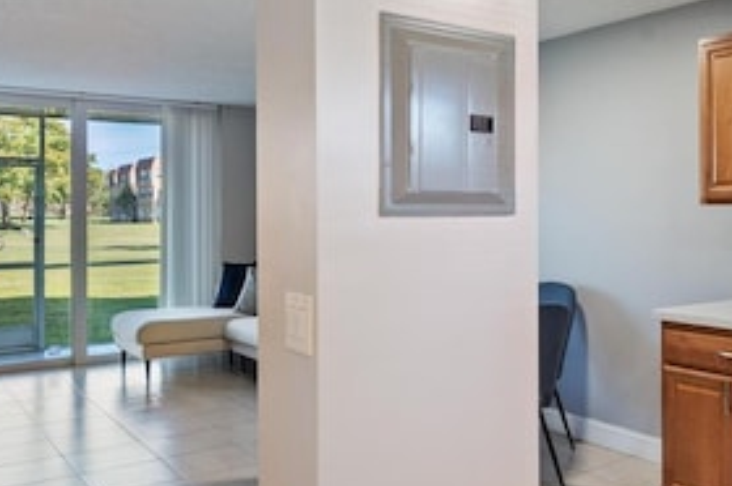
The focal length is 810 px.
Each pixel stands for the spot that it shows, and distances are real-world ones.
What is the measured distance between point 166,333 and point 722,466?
4565 mm

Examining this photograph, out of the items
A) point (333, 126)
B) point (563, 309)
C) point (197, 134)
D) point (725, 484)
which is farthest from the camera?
point (197, 134)

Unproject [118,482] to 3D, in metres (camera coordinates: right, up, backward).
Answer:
(-1.16, -1.17, -4.20)

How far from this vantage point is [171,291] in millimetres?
7872

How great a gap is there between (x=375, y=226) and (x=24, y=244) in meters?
6.22

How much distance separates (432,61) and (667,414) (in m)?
2.04

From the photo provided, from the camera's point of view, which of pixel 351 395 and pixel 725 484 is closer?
pixel 351 395

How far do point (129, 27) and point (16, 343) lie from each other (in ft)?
12.2

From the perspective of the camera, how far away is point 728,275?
11.9 ft

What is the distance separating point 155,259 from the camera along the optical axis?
783 cm

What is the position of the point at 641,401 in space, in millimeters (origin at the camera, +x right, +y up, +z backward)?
(1472, -845, -4111)

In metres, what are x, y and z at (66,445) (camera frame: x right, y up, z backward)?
(-1.64, -1.15, -4.92)

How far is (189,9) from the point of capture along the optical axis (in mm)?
4310

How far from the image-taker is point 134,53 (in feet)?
18.1

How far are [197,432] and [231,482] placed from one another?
102 centimetres

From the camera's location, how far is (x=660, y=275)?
399 centimetres

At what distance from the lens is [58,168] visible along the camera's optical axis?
7369mm

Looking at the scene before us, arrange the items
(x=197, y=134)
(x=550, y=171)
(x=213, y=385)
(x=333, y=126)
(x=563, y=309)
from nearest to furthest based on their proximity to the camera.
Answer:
(x=333, y=126)
(x=563, y=309)
(x=550, y=171)
(x=213, y=385)
(x=197, y=134)

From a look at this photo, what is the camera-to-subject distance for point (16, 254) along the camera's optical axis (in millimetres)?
7320

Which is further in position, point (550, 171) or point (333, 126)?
point (550, 171)

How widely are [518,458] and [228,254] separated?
20.4 ft

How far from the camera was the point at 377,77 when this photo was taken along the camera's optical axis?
1765 millimetres
